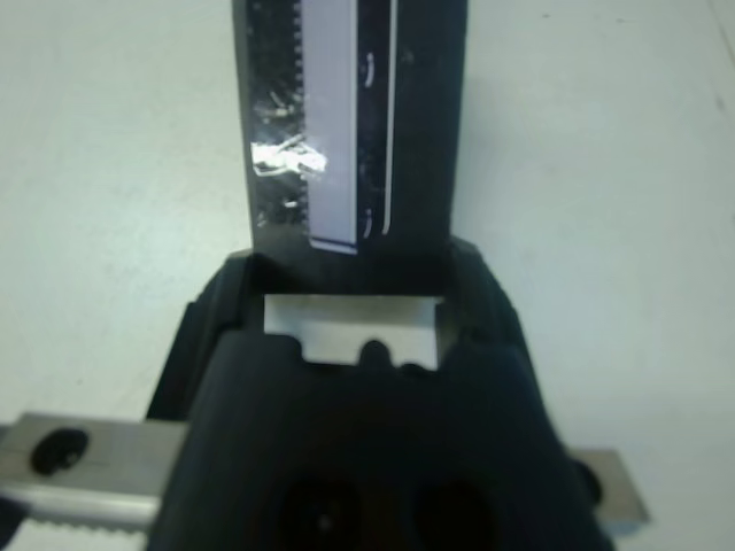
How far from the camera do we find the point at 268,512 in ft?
0.126

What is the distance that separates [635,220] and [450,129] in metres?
0.108

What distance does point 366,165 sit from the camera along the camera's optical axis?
96 mm

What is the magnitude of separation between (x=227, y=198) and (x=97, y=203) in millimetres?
59

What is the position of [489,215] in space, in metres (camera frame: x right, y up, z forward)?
(0.061, 0.027, 0.146)

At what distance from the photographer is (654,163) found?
0.484 feet

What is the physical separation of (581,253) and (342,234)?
0.108 m

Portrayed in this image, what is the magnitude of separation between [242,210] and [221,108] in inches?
2.04

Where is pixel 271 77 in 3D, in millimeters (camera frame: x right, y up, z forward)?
(-21, 55, 93)

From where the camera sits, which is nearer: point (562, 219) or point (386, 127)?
point (386, 127)

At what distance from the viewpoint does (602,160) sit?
0.148 metres

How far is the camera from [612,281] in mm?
139

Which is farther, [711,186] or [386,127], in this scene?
[711,186]

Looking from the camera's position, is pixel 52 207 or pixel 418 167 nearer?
pixel 418 167

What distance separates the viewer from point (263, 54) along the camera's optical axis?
9.1 centimetres

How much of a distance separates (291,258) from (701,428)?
17.1cm

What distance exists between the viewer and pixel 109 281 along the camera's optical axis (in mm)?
143

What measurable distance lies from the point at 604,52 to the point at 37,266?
27.7 centimetres

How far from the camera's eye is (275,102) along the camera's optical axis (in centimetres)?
9.4

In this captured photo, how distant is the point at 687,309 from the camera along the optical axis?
5.36 inches

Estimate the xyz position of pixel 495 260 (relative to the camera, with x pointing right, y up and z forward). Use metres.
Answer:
(0.062, 0.007, 0.142)
